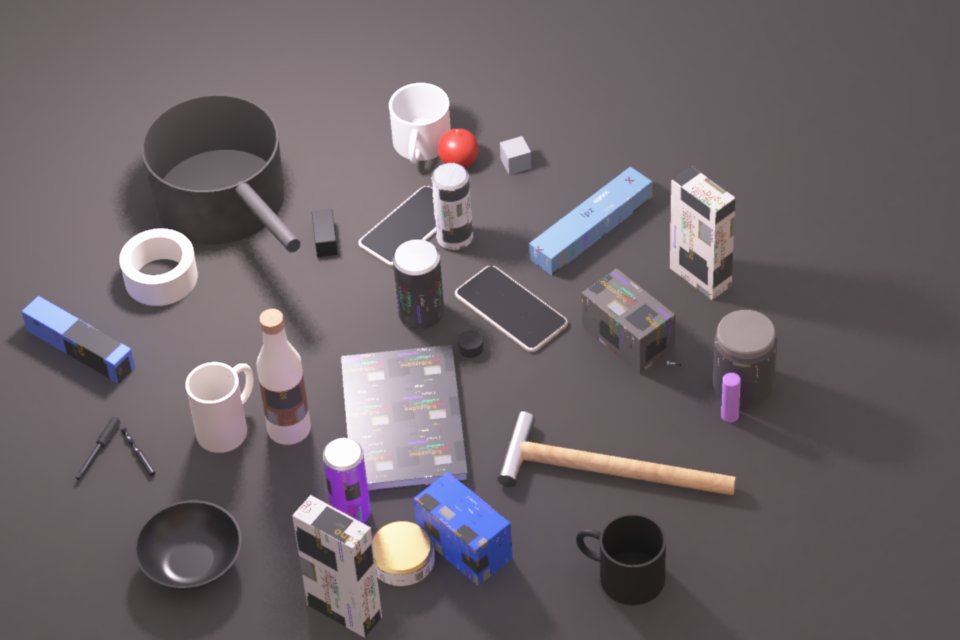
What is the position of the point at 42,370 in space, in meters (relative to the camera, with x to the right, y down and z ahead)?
(-0.617, 0.071, 3.609)

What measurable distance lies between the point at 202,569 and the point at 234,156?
0.759 metres

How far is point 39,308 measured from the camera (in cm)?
362.8

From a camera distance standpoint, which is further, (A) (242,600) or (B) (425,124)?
(B) (425,124)

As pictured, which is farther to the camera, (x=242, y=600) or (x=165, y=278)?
(x=165, y=278)

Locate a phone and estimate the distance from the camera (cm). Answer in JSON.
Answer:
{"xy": [402, 226], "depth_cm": 374.8}

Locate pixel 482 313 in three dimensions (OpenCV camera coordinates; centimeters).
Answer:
(0.4, -0.9, 363.1)

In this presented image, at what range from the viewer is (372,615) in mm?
3280

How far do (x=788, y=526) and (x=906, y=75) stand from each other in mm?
880

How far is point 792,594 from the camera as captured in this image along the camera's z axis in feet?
10.843

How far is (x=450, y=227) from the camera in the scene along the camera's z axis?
3682mm

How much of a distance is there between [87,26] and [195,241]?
0.519m

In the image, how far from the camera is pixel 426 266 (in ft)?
11.618

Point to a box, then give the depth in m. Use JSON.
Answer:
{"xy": [78, 339], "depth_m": 3.586}

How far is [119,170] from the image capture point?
3.861m

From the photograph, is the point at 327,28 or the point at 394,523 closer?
the point at 394,523

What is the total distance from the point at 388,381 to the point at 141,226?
19.52 inches

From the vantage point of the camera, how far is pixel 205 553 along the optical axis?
3.384 m

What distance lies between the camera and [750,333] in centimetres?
344.4
